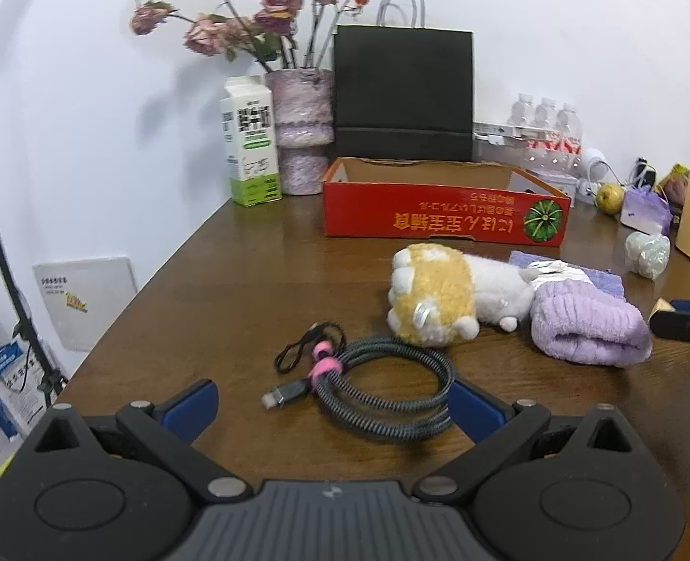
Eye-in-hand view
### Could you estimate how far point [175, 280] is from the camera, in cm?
~36 centimetres

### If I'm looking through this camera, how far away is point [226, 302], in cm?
~31 centimetres

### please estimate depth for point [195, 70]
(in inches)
~25 inches

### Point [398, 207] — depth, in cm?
~42 centimetres

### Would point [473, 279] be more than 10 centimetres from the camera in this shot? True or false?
true

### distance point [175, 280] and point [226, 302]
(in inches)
~3 inches

